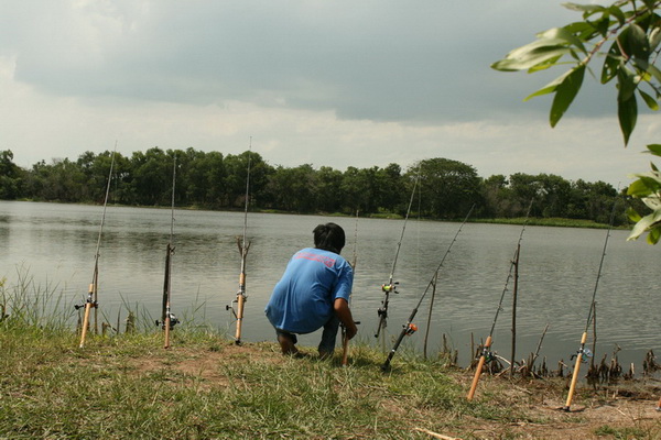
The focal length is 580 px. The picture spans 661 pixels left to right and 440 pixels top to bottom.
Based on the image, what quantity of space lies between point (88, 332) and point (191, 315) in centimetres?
433

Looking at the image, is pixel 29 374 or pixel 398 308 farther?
pixel 398 308

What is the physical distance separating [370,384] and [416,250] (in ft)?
83.4

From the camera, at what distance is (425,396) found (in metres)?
4.50

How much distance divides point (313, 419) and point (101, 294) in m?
10.8

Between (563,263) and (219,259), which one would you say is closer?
(219,259)

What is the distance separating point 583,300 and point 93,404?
1533 cm

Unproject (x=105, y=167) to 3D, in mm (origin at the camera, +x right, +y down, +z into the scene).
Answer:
(-26868, -6241, 68938)

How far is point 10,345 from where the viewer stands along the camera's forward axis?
5.01m

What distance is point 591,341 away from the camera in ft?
38.5

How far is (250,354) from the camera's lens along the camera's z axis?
564 cm

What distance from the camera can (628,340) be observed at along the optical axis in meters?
11.6

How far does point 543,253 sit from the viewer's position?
3200 cm

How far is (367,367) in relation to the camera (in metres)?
5.44

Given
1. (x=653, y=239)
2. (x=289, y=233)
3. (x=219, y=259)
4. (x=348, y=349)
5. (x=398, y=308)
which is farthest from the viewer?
(x=289, y=233)

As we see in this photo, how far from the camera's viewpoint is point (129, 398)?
12.0ft

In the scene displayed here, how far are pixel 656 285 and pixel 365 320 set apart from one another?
13.3m

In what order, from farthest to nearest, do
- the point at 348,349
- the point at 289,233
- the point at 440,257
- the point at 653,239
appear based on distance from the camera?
the point at 289,233 → the point at 440,257 → the point at 348,349 → the point at 653,239

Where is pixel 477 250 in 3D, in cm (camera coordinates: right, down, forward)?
(821, 169, 3225)

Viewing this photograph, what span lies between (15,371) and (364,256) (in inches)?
827

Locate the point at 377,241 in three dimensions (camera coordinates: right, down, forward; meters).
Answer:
(2.89, 1.33, 35.66)

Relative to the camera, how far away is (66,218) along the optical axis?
43906 mm

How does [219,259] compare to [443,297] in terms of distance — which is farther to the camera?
[219,259]
